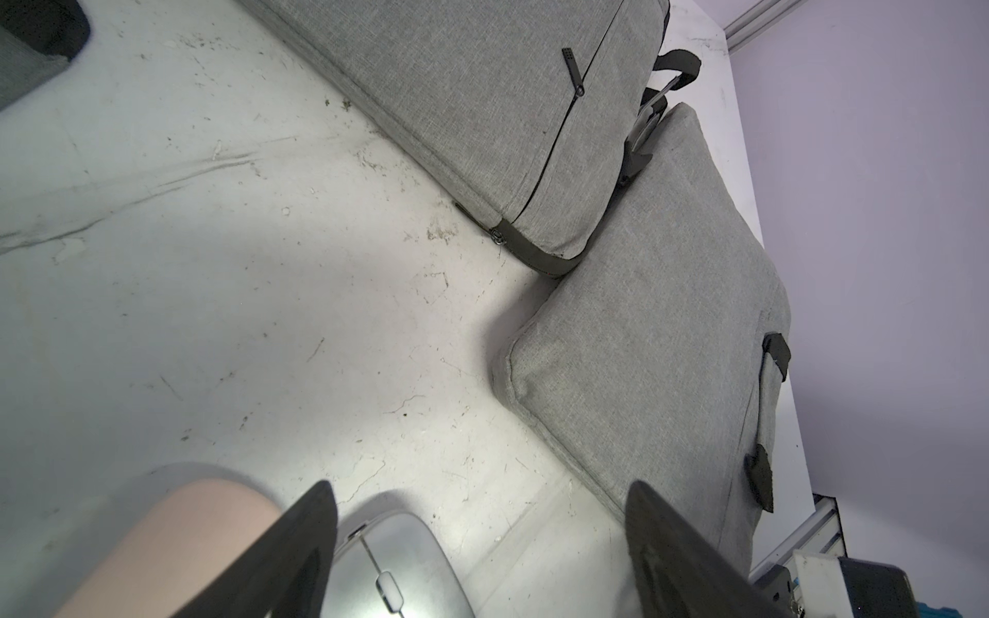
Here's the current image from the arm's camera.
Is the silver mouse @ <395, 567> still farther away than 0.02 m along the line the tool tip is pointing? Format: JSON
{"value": true}

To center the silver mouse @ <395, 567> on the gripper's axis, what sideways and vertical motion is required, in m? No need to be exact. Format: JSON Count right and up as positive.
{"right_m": -0.04, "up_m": -0.09}

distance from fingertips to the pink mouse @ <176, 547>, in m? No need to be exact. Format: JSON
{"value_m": 0.12}

